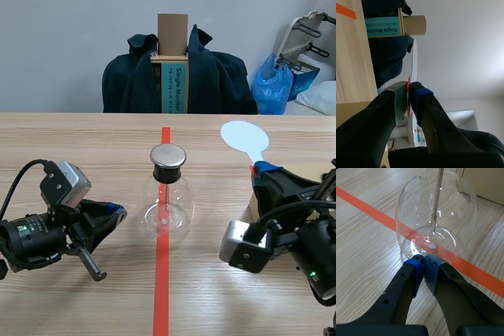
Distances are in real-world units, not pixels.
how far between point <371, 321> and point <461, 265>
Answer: A string stretched from point <371, 321> to point <461, 265> would measure 0.144 meters.
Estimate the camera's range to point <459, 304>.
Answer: In this image, the depth of point <459, 304> is roughly 0.092 meters.
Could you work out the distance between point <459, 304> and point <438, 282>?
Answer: Between point <459, 304> and point <438, 282>, the distance is 0.033 meters.
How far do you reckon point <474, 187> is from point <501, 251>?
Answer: The real-world distance between point <474, 187> and point <501, 251> is approximately 0.141 meters.
